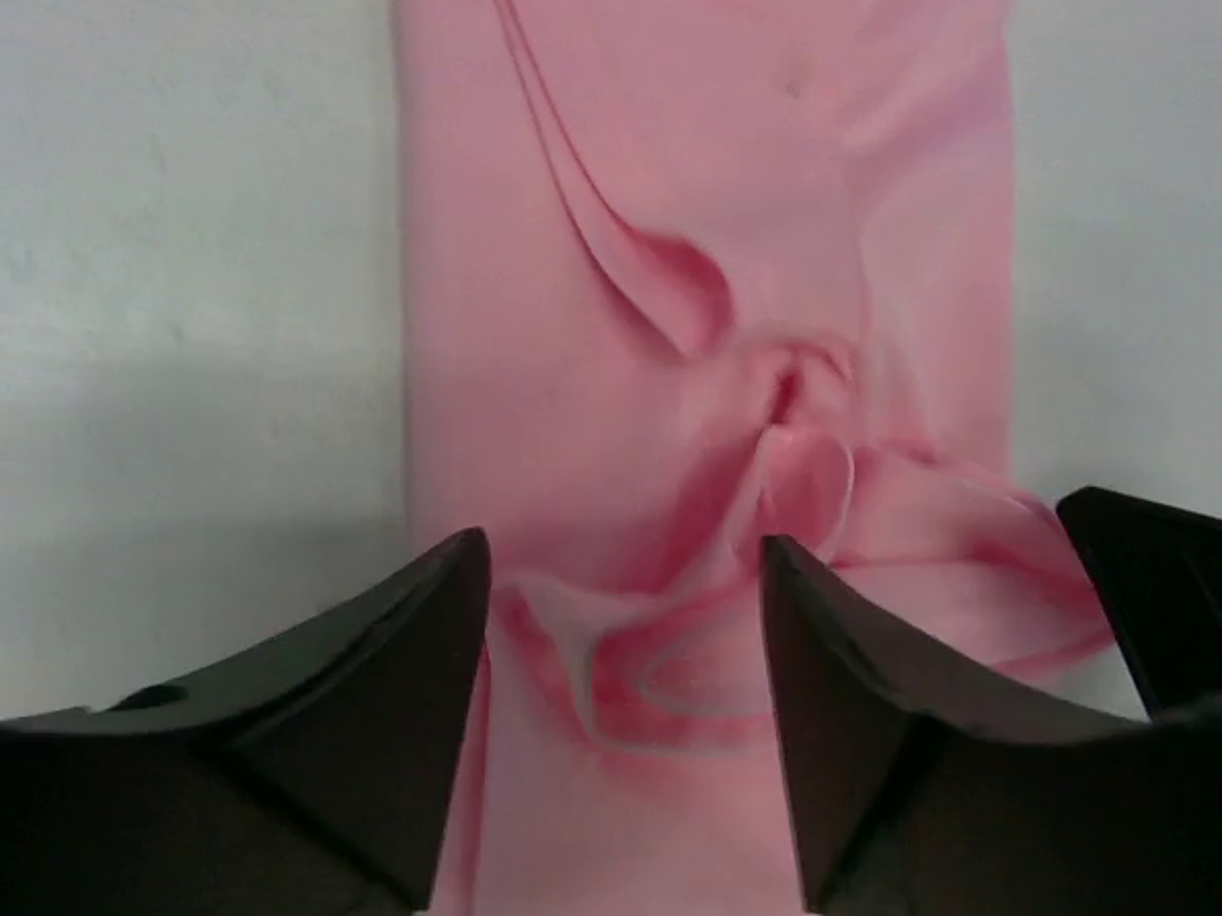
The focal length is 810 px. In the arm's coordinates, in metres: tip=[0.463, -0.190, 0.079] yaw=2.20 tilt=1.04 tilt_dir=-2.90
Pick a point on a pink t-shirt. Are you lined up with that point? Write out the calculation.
Pink t-shirt: pixel (699, 159)
Spot straight below the gripper: (500, 530)
Gap right in the image ≈ 0.057 m
Gap up in the image ≈ 0.106 m
Image right, in the arm's axes = (cos(yaw), sin(yaw)) = (cos(2.20), sin(2.20)) = (-0.589, 0.808)
Image up, in the arm's axes = (-sin(yaw), cos(yaw)) = (-0.808, -0.589)
Move = gap right * image right + gap up * image up = 0.057 * (-0.589, 0.808) + 0.106 * (-0.808, -0.589) = (-0.119, -0.016) m
Target = tip + move = (0.463, -0.190) + (-0.119, -0.016) = (0.344, -0.206) m
Length of the move = sqrt((-0.119)^2 + (-0.016)^2) = 0.120 m
Lined up (within 0.02 m)? 0.120 >= 0.02, so no
